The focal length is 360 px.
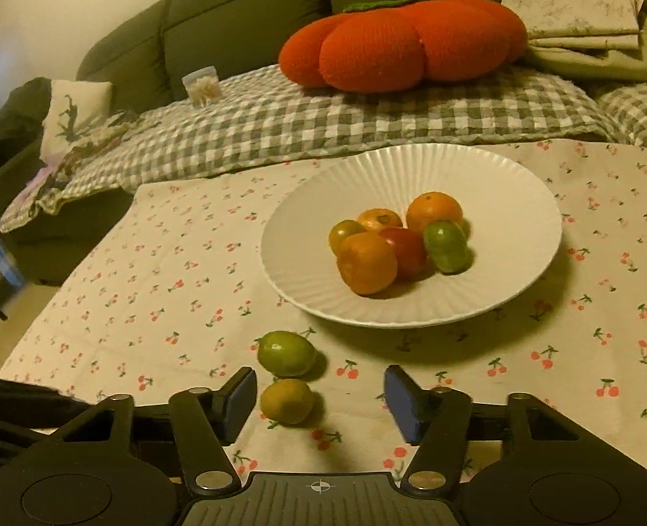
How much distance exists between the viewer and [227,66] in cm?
92.8

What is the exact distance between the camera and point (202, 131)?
509 mm

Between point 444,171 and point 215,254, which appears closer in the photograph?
point 444,171

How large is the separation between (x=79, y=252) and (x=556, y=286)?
1.045 meters

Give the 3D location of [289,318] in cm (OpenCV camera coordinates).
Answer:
(-2.4, 3.9, 25.1)

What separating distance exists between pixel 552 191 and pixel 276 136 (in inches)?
13.16

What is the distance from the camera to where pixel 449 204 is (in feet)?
0.793

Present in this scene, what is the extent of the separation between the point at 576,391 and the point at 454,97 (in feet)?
1.174

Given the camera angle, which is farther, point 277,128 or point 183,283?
point 277,128

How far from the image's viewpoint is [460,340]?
0.199 meters

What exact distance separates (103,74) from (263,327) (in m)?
1.379

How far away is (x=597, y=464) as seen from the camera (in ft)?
0.156

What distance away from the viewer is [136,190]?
56.5 cm

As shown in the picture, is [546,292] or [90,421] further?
[546,292]

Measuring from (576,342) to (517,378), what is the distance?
0.152 feet

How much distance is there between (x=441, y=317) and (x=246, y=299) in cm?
16.1

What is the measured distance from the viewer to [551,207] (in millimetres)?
207

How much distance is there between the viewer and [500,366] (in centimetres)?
17.6

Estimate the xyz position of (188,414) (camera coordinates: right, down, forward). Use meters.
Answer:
(-0.033, 0.037, 0.079)

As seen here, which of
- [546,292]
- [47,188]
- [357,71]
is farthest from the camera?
[47,188]

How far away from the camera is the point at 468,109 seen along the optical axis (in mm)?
369

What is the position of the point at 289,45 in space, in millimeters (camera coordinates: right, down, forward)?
(-47, -306, 440)

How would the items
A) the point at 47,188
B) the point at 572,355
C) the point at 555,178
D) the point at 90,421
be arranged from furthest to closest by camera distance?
the point at 47,188 > the point at 555,178 > the point at 572,355 > the point at 90,421
